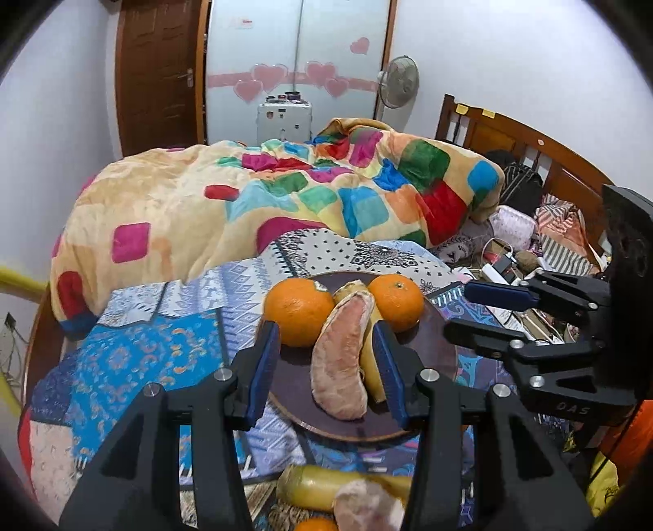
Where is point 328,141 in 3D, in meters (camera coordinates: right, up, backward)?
(0.006, 0.546, -1.031)

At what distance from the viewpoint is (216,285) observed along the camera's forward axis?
1.210ft

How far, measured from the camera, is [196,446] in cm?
4.5

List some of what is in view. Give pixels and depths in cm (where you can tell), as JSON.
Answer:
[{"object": "brown plate", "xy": [436, 346], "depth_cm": 22.8}, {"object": "patterned bedspread", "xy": [134, 358], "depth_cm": 19.4}, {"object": "colourful blanket", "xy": [286, 197]}, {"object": "pomelo segment", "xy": [341, 358], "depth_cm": 17.8}, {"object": "pomelo chunk", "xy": [367, 509]}]

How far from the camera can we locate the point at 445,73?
3.939 ft

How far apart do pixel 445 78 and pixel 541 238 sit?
49.82 inches

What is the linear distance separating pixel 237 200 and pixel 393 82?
1.520 m

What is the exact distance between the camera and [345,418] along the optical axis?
0.168 meters

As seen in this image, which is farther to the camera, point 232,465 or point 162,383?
point 162,383

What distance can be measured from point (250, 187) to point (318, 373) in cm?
44.0

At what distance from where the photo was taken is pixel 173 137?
6.129 ft

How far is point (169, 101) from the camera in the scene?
163.0 cm

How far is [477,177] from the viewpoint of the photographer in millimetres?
538

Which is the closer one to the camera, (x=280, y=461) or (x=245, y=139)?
(x=280, y=461)

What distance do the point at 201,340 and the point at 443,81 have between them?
1911mm

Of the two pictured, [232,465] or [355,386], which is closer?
[232,465]

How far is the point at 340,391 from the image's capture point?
0.171 metres

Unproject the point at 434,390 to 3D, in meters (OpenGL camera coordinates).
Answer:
(0.033, -0.040, -0.066)
